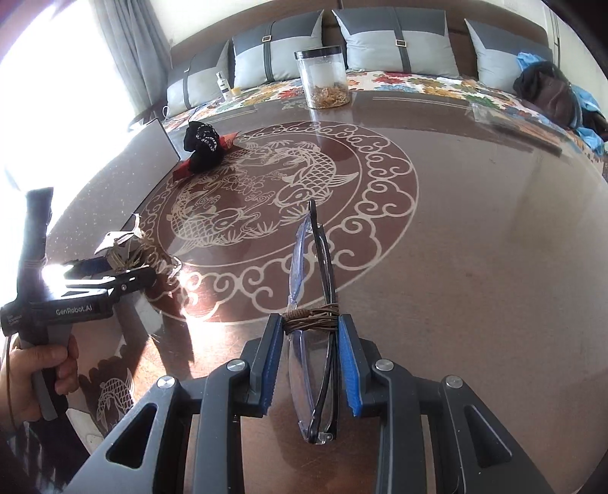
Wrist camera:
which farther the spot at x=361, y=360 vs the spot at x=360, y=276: spot at x=360, y=276
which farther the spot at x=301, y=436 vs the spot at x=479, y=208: spot at x=479, y=208
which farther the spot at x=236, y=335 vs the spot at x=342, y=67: spot at x=342, y=67
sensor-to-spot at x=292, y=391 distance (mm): 115
